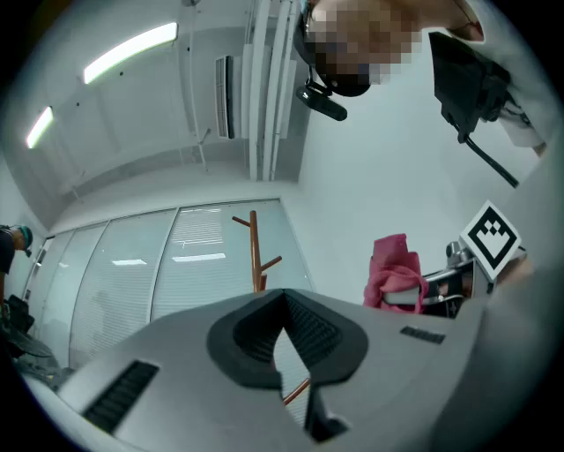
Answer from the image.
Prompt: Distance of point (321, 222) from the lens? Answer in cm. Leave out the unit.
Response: 115.7

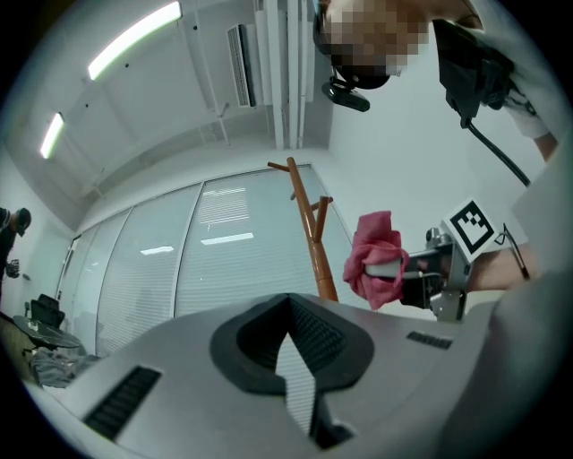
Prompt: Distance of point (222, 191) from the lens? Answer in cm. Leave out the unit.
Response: 100.4

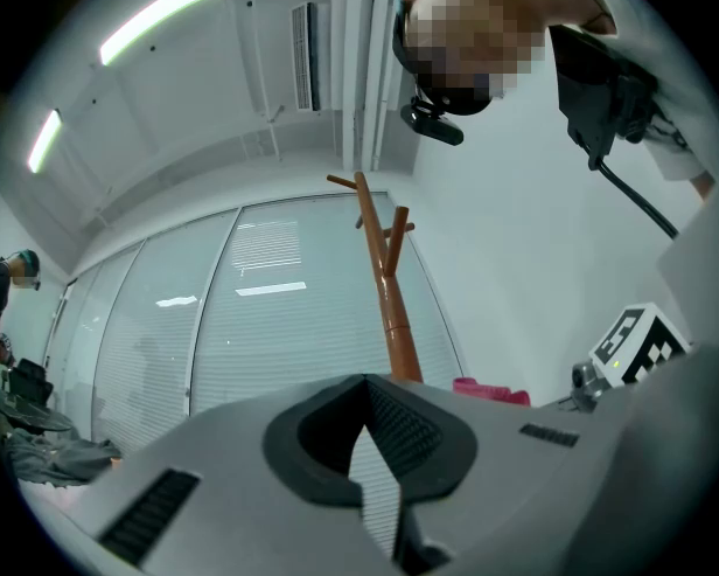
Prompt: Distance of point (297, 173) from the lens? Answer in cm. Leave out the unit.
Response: 122.8

